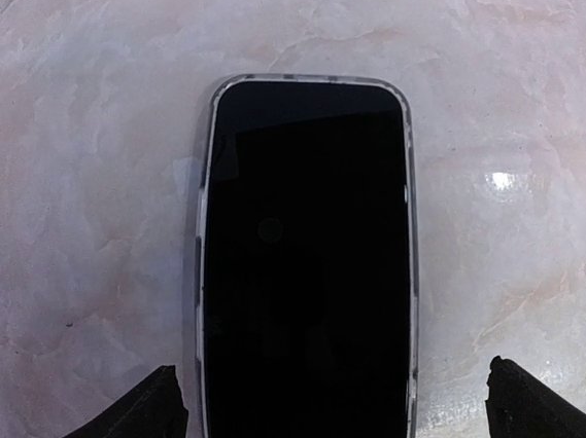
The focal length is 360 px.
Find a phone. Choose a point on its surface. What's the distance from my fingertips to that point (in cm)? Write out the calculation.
Where the fingertips would meet: at (335, 387), depth ≈ 9.4 cm
Phone: at (307, 246), depth ≈ 12.2 cm
Forward = object depth − fingertip depth = 12.2 − 9.4 = 2.8 cm
Right of the fingertips ≈ -0.9 cm
Down from the fingertips ≈ -3.8 cm
Straight-line distance = √(forward² + right² + down²) = √(2.8² + (-0.9)² + (-3.8)²) = 4.8 cm
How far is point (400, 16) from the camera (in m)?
0.15
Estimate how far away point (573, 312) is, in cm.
13.4
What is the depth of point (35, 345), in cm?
11.2
